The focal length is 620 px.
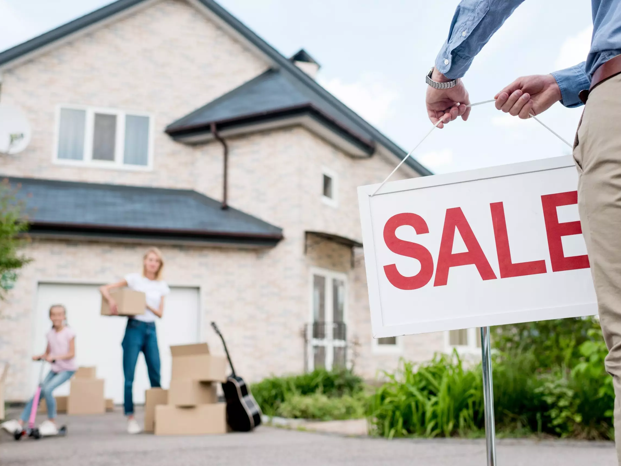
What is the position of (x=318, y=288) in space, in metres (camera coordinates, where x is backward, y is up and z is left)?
(-13.17, -1.18, -0.18)

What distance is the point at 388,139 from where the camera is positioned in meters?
16.3

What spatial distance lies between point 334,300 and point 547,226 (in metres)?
12.0

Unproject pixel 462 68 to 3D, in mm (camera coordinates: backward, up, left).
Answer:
(-1712, 450, -416)

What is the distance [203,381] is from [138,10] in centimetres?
1086

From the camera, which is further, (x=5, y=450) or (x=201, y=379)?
(x=201, y=379)

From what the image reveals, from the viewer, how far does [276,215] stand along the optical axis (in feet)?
41.9

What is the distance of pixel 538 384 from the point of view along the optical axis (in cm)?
594

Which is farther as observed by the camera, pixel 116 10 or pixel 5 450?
pixel 116 10

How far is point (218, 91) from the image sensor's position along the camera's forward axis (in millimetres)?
14792

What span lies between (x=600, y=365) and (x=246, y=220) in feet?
26.8

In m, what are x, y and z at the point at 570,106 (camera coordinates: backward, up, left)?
(-1.85, 0.37, -0.77)

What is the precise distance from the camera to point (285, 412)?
8786 millimetres

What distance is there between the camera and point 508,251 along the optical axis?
69.3 inches

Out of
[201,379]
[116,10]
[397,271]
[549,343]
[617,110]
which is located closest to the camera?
[617,110]

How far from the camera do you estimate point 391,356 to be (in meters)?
14.4

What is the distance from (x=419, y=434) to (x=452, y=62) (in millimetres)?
4852

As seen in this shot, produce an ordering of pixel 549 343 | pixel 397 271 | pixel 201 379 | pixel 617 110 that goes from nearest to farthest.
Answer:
pixel 617 110 < pixel 397 271 < pixel 201 379 < pixel 549 343

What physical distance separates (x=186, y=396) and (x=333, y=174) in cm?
828

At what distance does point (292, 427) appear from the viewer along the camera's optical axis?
7.58 meters

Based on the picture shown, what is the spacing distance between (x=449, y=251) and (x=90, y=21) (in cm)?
1430

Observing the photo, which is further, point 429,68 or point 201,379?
point 201,379

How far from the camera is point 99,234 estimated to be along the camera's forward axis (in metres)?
11.5
